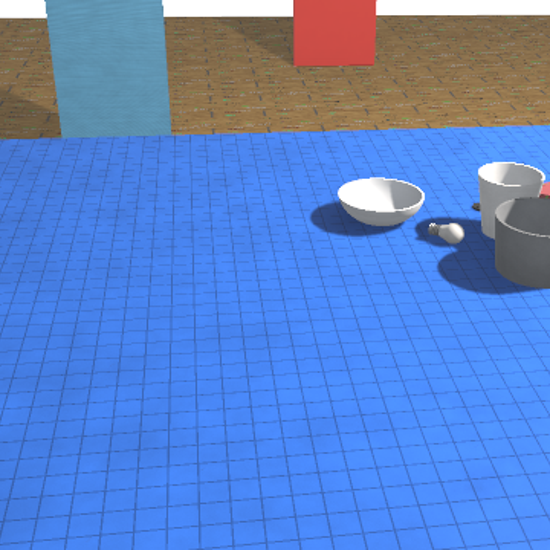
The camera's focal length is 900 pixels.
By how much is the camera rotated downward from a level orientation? About 28 degrees
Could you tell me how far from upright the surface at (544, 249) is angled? About 6 degrees
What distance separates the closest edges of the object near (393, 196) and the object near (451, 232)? About 3 cm
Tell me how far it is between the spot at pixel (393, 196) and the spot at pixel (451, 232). About 13 cm
